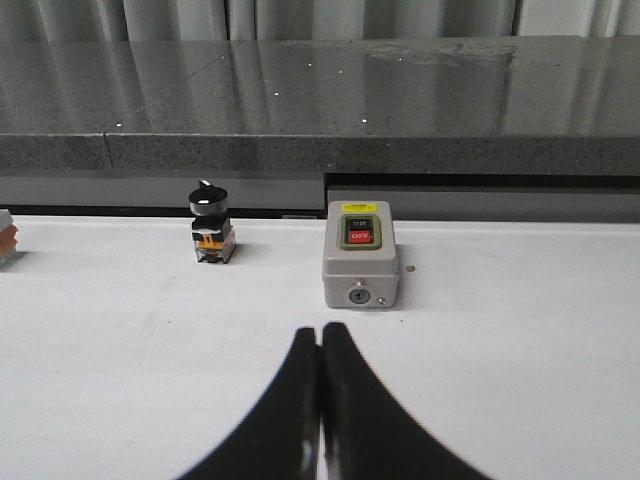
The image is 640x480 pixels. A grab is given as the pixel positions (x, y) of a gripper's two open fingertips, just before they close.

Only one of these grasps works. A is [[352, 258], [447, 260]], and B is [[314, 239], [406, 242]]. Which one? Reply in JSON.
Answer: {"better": "B", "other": "finger_hits_object"}

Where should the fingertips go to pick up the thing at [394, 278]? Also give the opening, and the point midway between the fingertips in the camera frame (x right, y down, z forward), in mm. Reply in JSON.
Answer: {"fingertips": [[313, 256], [406, 257]], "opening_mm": 79, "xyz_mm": [31, 23, 418]}

